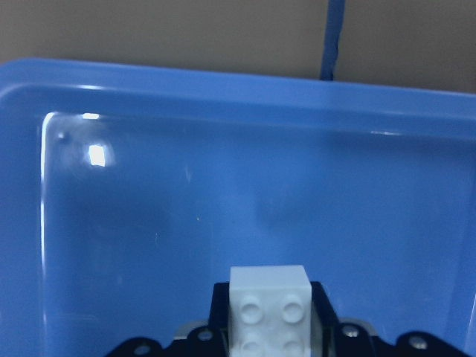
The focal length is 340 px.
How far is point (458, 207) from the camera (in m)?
0.226
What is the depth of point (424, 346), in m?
0.101
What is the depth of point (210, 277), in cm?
21.9
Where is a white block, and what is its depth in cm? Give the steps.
Position in the image: (270, 297)
Opposite edges: (230, 311), (310, 311)
Apparent span = 310 − 230 = 80 px
Physical span ≈ 3.2 cm
Distance from the camera = focal length × physical span ÷ apparent span = 340 × 3.2 ÷ 80 = 13.6 cm
